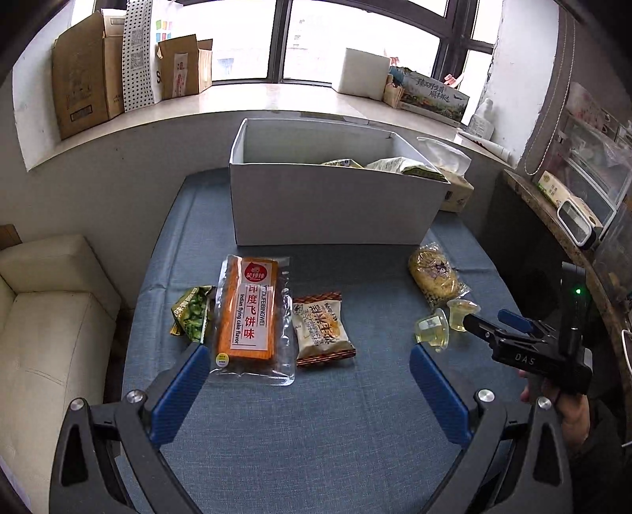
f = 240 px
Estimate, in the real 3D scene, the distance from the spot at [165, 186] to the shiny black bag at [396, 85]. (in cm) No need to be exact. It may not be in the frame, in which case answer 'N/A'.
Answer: N/A
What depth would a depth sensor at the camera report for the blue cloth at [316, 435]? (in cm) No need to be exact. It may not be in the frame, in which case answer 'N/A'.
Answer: The camera is separated from the blue cloth at [316, 435] by 18cm.
